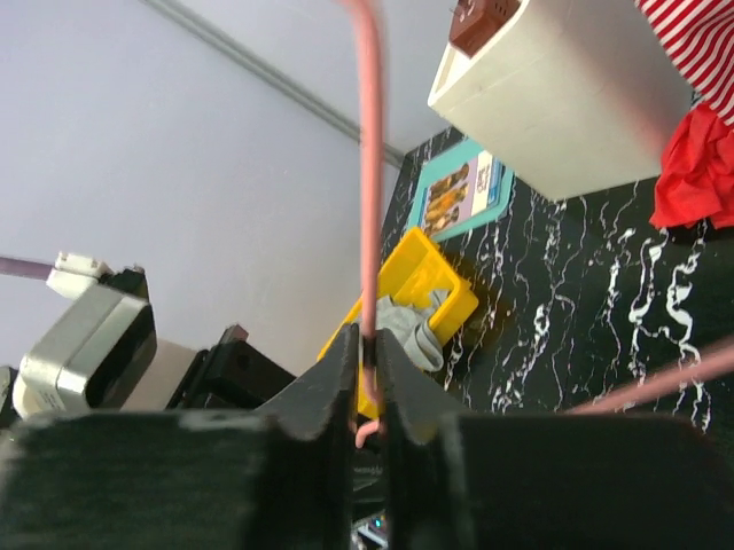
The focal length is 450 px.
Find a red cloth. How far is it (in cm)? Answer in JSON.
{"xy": [694, 188], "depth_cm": 45.9}
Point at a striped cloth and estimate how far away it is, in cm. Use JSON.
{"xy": [694, 29], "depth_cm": 32.9}
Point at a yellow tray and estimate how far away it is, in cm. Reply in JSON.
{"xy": [416, 269], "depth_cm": 91.4}
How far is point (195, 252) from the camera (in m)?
0.922
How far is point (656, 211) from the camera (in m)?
0.496
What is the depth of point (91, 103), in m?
0.861
